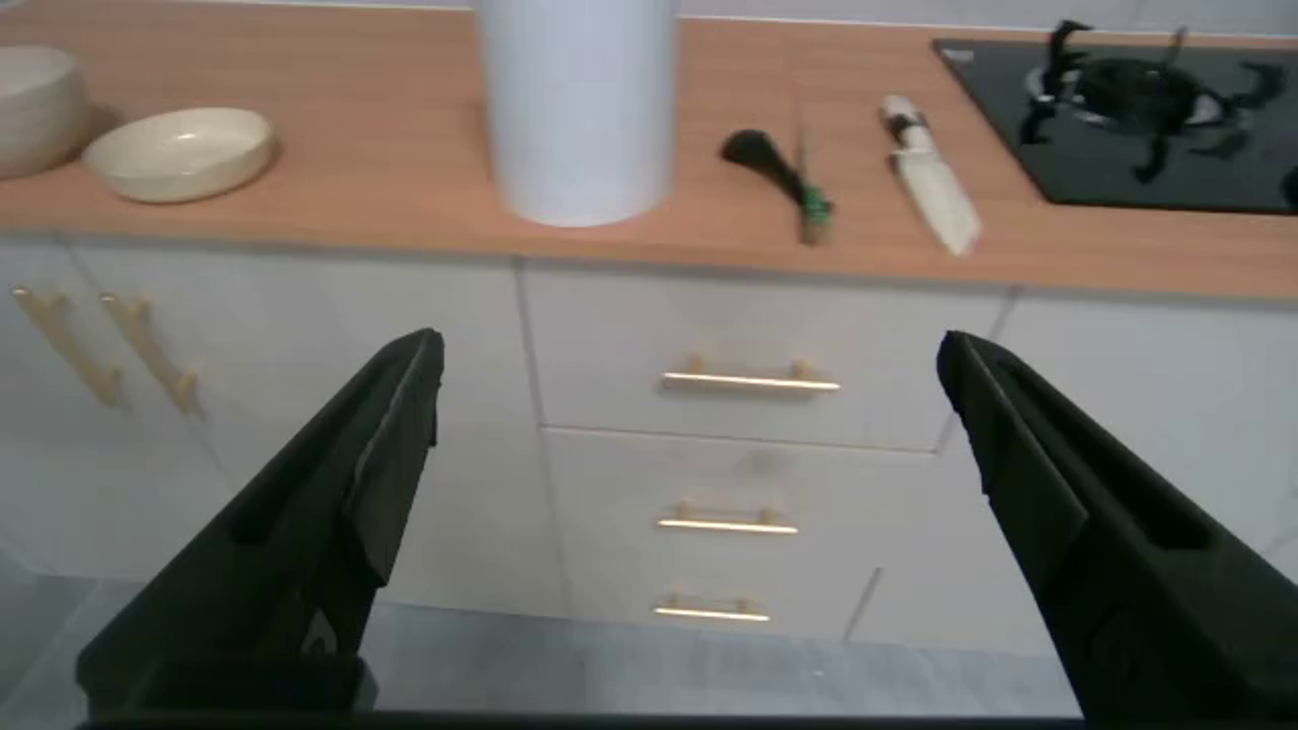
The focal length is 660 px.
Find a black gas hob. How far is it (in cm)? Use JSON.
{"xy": [1136, 112], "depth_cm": 63.2}
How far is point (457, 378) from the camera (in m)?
0.600
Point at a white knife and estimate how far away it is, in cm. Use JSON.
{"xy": [927, 173], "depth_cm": 53.1}
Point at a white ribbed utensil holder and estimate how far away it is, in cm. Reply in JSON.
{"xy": [574, 102], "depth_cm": 41.6}
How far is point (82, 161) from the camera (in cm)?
55.0
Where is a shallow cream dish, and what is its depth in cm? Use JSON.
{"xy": [181, 151], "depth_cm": 56.1}
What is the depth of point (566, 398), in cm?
60.5
